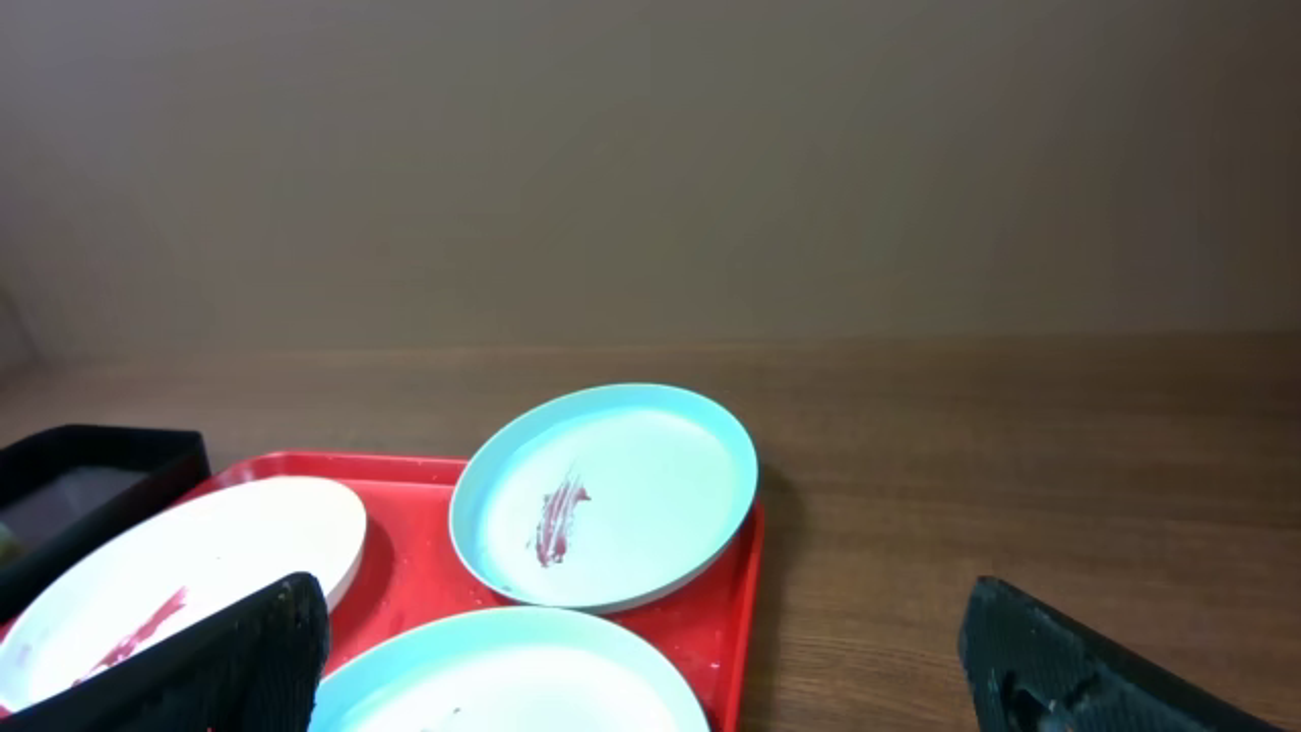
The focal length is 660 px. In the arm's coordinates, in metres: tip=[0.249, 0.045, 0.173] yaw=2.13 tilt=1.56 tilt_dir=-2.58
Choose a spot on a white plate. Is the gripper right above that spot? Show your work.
White plate: at (539, 669)
Going straight down, the gripper lands: below the picture
Offset right in the picture ~ -0.069 m
Offset up in the picture ~ 0.137 m
Picture right, in the arm's axes = (cos(yaw), sin(yaw)) = (cos(2.13), sin(2.13)) = (-0.531, 0.848)
Picture up, in the arm's axes = (-sin(yaw), cos(yaw)) = (-0.848, -0.531)
Move = offset right * picture right + offset up * picture up = -0.069 * (-0.531, 0.848) + 0.137 * (-0.848, -0.531) = (-0.080, -0.131) m
Target = tip + move = (0.249, 0.045) + (-0.080, -0.131) = (0.169, -0.086) m
Distance to move = sqrt((-0.080)**2 + (-0.131)**2) = 0.153 m
Lined up (within 0.02 m)? 0.153 >= 0.02, so no
